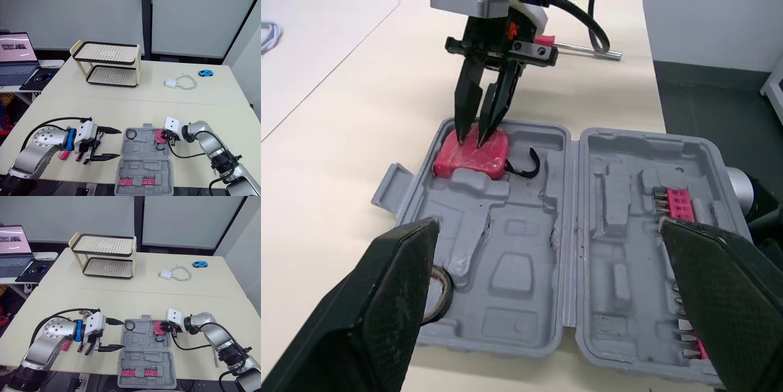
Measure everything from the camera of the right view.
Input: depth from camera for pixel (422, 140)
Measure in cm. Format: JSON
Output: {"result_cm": 30.6}
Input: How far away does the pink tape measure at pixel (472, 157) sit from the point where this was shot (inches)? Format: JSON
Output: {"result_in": 10.5}
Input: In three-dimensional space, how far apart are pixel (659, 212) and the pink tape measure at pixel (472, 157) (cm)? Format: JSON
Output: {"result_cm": 15.5}
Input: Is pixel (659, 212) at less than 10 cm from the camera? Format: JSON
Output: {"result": false}
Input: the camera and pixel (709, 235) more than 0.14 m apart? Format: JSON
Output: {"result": false}
